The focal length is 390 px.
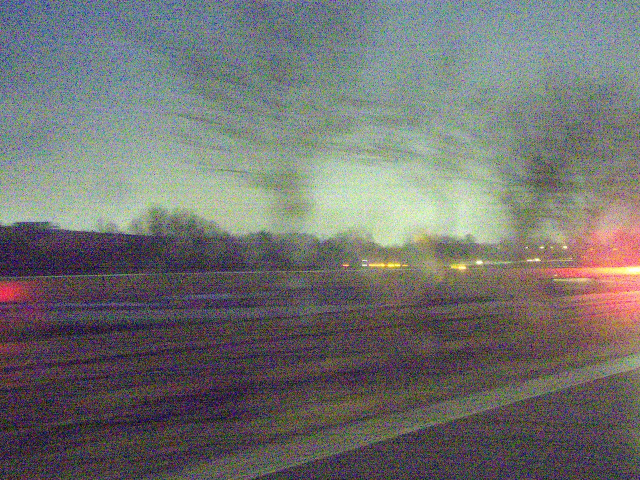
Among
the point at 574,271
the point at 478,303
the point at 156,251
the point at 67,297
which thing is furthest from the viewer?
the point at 156,251

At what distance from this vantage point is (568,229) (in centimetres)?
1702

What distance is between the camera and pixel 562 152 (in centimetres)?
1133

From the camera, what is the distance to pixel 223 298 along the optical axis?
11.7 ft

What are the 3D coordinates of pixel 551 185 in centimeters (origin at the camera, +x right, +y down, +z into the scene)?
(772, -176, 1286)

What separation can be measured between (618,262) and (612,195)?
40.8 ft

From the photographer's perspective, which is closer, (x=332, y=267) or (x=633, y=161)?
(x=332, y=267)

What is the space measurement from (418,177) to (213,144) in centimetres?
575

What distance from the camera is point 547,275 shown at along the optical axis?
5.98 meters

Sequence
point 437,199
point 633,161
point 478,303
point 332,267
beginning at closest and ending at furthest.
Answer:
point 332,267 < point 478,303 < point 437,199 < point 633,161

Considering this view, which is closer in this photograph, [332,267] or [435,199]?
[332,267]

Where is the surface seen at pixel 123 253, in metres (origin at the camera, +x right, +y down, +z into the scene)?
(-30.42, 2.08, 62.40)

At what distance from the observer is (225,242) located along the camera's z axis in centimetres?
5389

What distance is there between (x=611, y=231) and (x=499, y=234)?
7.34 m

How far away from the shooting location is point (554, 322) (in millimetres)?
6231

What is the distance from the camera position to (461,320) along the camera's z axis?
4.88m

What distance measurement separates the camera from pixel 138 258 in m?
60.2

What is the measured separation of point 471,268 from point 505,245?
9.15 meters

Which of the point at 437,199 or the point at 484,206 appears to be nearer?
the point at 437,199

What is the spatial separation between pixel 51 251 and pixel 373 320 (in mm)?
55123

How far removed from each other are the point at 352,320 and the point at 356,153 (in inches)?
463

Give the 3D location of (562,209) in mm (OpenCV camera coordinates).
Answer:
(10700, -1290, 16944)

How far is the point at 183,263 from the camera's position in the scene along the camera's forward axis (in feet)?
180
